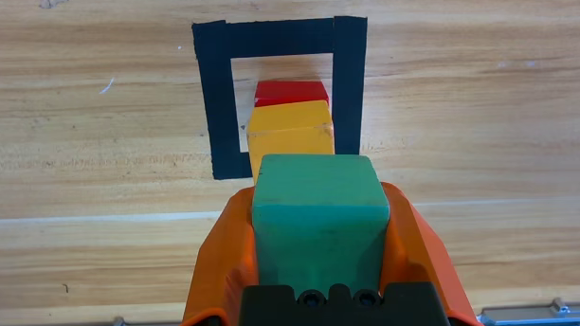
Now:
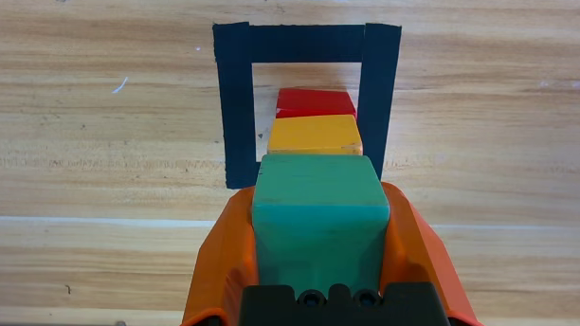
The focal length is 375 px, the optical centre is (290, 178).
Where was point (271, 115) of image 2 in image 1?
[251, 106]
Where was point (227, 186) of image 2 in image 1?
[214, 177]
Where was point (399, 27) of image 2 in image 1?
[365, 19]
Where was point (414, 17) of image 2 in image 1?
[378, 8]
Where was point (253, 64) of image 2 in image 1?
[232, 60]
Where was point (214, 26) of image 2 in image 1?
[193, 25]
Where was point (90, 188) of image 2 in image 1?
[83, 186]
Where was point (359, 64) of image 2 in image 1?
[331, 55]
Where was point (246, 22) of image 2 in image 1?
[223, 20]
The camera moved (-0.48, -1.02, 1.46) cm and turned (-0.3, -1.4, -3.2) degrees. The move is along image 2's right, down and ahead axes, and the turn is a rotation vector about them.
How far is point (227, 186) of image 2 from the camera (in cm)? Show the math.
Same point in image 1: (214, 177)
Lens distortion: small
With the camera's turn undone = (214, 177) rotated by (0.3, 1.4, 3.2) degrees = (224, 171)
Shift in y = 171 - 186 = -15 px
Pixels from centre = 171 - 178 = -7 px
Depth = (focal length * move down - pixels from centre * move ahead) / shift = (375 * (-1.02) - (-7) * 1.46) / (-15) = (-382.5 - (-10.22)) / (-15) = -372.28 / (-15) = 24.8 cm
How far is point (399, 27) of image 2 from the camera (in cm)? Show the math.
Same point in image 1: (365, 19)
Lens distortion: small
With the camera's turn undone = (365, 19) rotated by (0.3, 1.4, 3.2) degrees = (384, 21)
Shift in x = 384 - 399 = -15 px
Pixels from centre = 384 - 290 = 94 px
Depth = (focal length * move right - pixels from centre * move ahead) / shift = (375 * (-0.48) - 94 * 1.46) / (-15) = (-180 - 137.24) / (-15) = -317.24 / (-15) = 21.1 cm
